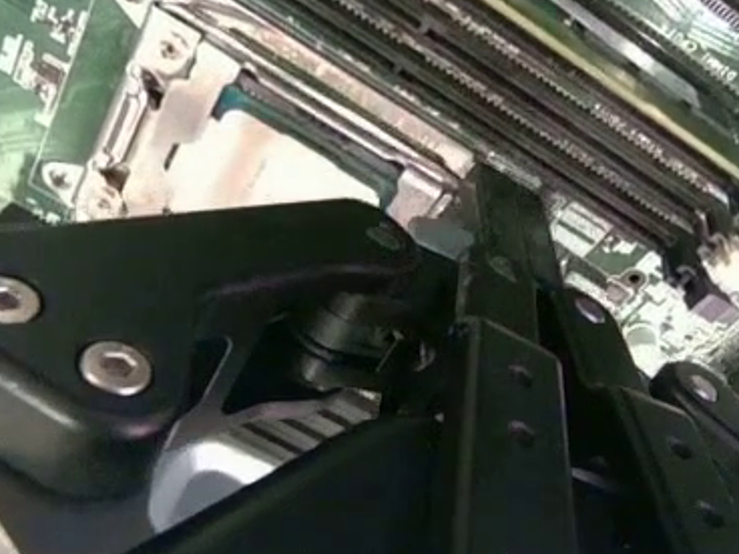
Point (410, 191) is more remote from the camera than point (239, 362) by 7.6cm.
Point (103, 153) is more remote from the camera than point (733, 460) by 8.4cm.
Point (241, 73) is more remote from the camera than point (163, 267) by 8.2cm.
From where the picture was taken, point (111, 546) is about 7.0cm away.
The Euclidean distance from point (111, 546) to point (239, 362) measures 3.2cm.
